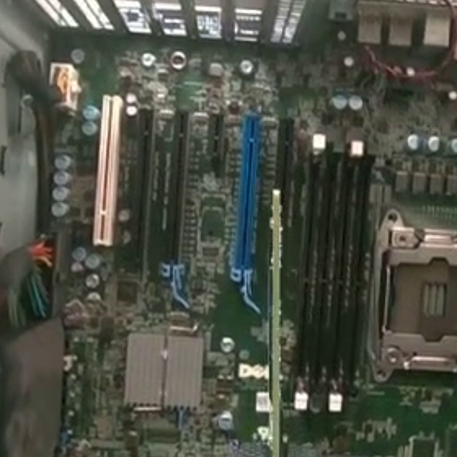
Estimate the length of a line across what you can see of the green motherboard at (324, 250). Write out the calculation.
Physical size: about 24.1 cm
Edges: (324, 48), (324, 452)
Apparent size = 452 - 48 = 404 px
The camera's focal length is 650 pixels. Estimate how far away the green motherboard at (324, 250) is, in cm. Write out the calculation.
Depth = focal length * physical size / apparent size = 650 * 24.1 / 404 = 38.8 cm
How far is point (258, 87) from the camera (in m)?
0.380
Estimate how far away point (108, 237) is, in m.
0.367
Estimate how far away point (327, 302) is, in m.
0.379
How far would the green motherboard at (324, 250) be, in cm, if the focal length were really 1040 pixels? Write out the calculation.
Depth = focal length * physical size / apparent size = 1040 * 24.1 / 404 = 62.0 cm
